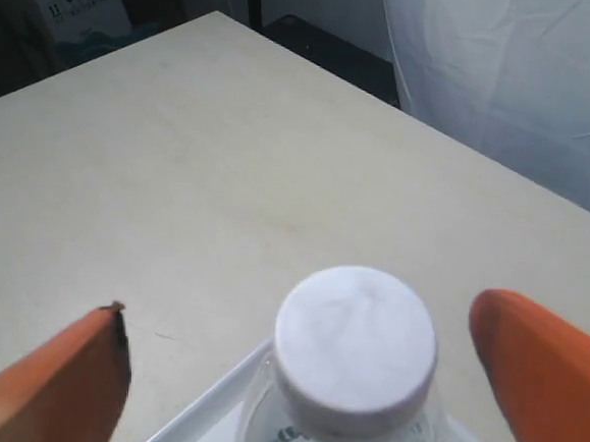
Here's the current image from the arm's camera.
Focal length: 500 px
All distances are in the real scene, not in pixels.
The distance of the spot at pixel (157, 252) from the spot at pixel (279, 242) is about 0.105 metres.
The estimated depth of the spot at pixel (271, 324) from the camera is 0.383 metres.
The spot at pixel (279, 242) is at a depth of 0.435 metres.
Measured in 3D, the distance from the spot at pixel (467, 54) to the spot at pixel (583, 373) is 0.505 metres.
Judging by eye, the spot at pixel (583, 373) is 0.083 metres from the camera.
